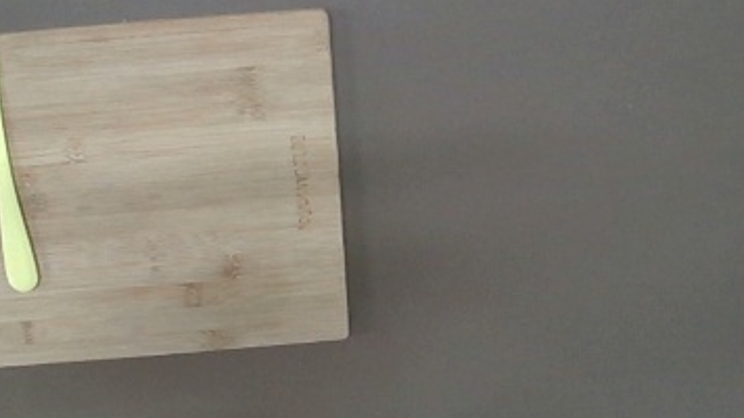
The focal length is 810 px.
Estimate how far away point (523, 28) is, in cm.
55.7
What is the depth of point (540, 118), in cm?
57.1
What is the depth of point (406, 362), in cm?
61.1
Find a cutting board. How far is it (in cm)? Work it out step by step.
Position in the image: (172, 145)
Edge pixels: (94, 28), (119, 355)
Size in pixels = √((119 - 94)² + (355 - 28)²) = 328 px
True size ≈ 23.4 cm
Depth = focal length × true size / size in pixels = 810 × 23.4 / 328 = 57.8 cm
